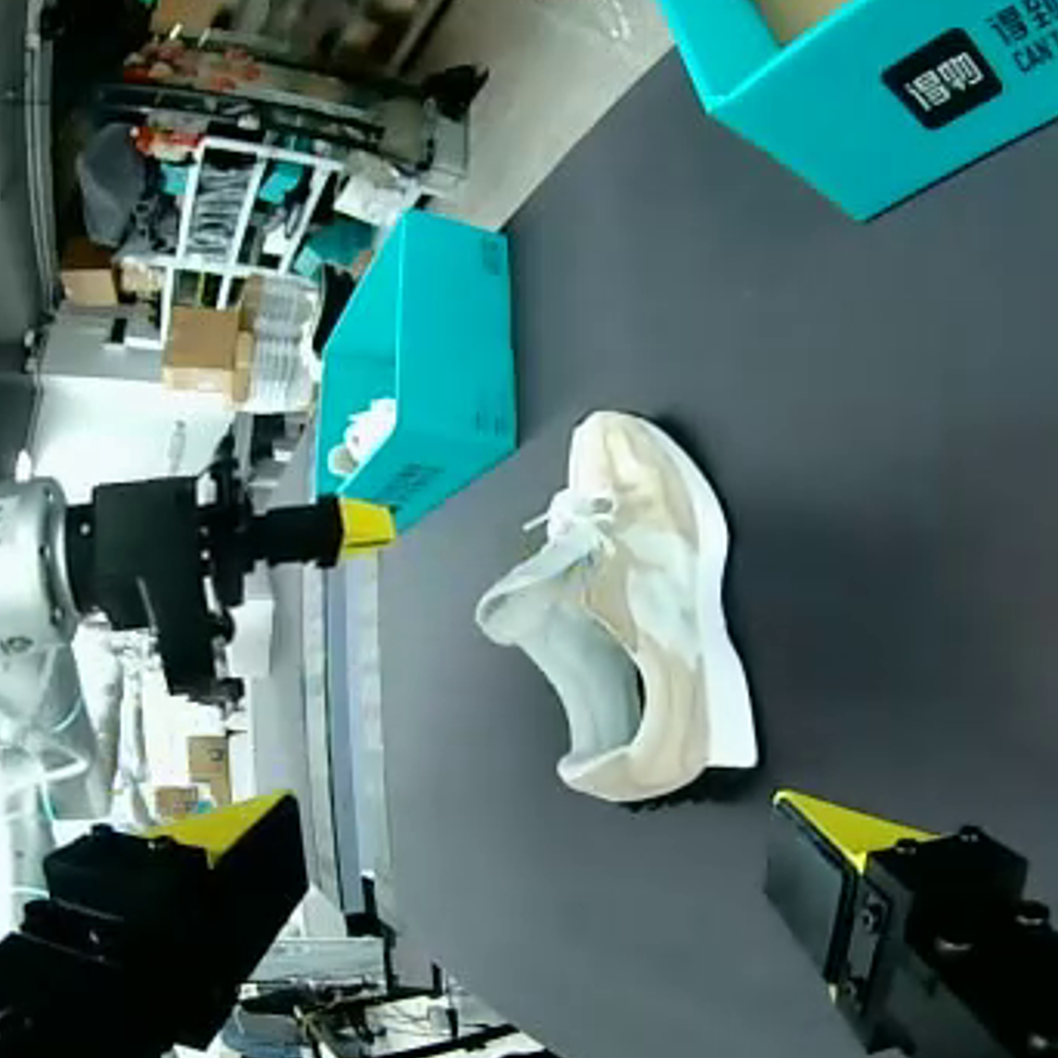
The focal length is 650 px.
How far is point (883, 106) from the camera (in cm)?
23.5
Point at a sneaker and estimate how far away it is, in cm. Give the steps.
Position in the image: (614, 607)
Endpoints: (481, 626), (720, 593)
Size in the image = sqrt((720 - 481)^2 + (626 - 593)^2) = 241 px
True size ≈ 15.6 cm
Depth = focal length * true size / size in the image = 650 * 15.6 / 241 = 42.1 cm
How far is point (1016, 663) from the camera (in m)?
0.26
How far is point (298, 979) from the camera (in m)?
1.86
